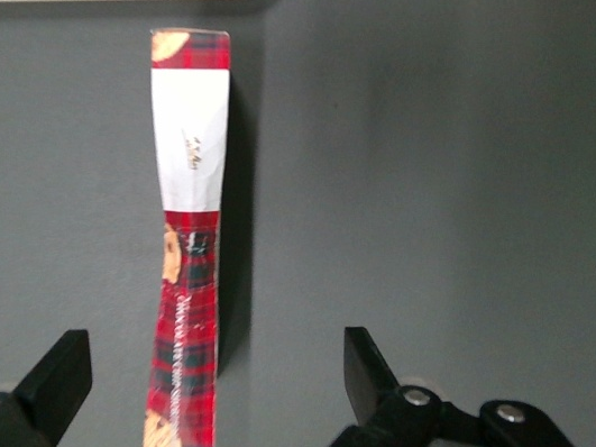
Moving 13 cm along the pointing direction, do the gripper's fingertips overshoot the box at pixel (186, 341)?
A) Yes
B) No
A
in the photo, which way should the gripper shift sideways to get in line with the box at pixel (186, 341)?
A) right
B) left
B
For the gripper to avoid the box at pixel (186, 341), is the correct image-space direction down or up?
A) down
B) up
B
